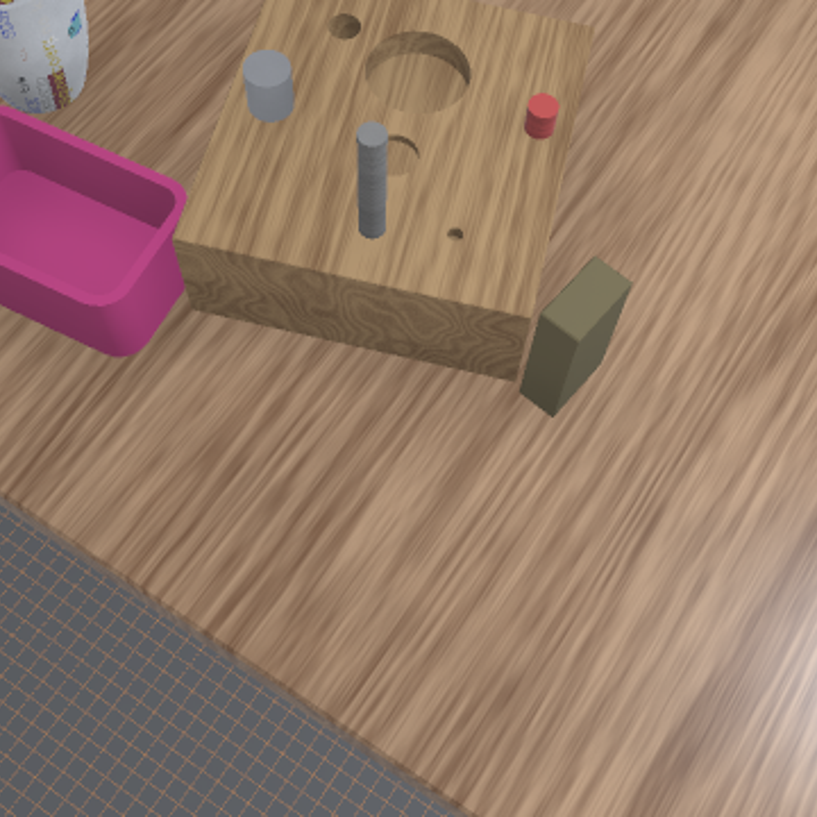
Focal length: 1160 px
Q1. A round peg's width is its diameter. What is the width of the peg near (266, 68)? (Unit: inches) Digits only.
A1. 0.9

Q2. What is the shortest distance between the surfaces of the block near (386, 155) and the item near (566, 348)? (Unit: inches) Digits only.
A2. 0.2

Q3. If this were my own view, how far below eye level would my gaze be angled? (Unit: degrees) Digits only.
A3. 65

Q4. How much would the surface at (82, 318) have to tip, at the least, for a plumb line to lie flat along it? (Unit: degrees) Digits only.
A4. 0

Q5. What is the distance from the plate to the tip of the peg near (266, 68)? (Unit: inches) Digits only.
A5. 1.0

